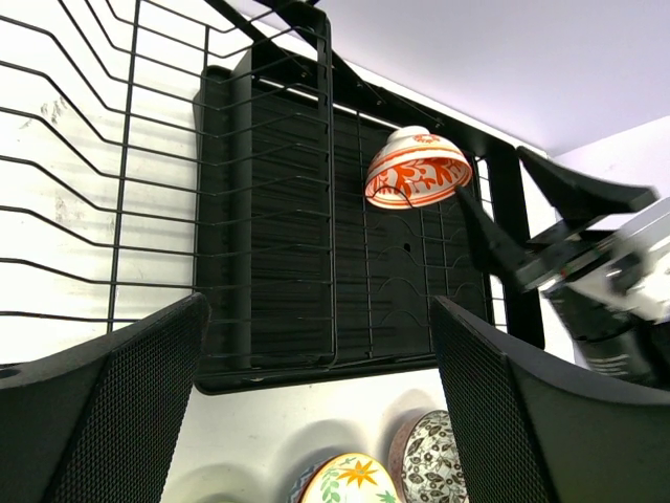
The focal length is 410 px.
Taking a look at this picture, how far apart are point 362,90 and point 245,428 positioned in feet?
1.16

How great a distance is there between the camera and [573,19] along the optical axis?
488 millimetres

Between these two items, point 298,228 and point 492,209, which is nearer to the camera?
point 298,228

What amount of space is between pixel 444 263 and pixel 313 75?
0.30 metres

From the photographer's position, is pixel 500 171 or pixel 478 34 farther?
pixel 500 171

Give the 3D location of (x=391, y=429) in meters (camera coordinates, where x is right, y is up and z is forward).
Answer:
(0.069, -0.210, 0.490)

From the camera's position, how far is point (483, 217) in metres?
0.34

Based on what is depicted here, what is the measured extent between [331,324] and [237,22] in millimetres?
238

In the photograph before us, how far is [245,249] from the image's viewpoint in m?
0.32

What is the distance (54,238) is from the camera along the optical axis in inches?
12.83

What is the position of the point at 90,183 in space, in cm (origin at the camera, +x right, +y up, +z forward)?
(-20.7, 6.0, 34.7)

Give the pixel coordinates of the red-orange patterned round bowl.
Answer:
(417, 168)

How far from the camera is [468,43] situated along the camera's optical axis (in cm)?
52.6

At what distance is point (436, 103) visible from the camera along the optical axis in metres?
0.66

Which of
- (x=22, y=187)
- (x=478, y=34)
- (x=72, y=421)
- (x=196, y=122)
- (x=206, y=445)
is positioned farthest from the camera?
(x=478, y=34)

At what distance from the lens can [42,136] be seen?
0.33 metres

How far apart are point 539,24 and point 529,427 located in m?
0.56

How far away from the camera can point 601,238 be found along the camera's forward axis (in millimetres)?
287
